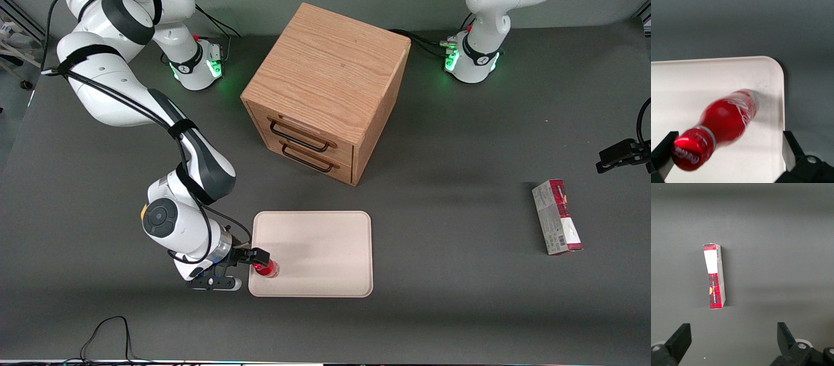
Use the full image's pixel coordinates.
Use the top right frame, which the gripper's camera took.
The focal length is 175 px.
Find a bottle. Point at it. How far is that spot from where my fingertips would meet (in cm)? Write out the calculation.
Where the fingertips would meet: pixel (728, 134), depth ≈ 15.5 cm
Bottle: pixel (724, 124), depth ≈ 15.4 cm
Ahead = object depth - fingertip depth = 15.4 - 15.5 = -0.1 cm
Right of the fingertips ≈ -0.4 cm
Down from the fingertips ≈ -1.0 cm
Distance = sqrt(ahead^2 + right^2 + down^2) = sqrt((-0.1)^2 + (-0.4)^2 + (-1.0)^2) = 1.1 cm
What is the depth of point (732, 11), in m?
0.308
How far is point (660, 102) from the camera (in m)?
0.343
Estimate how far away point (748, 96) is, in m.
0.256
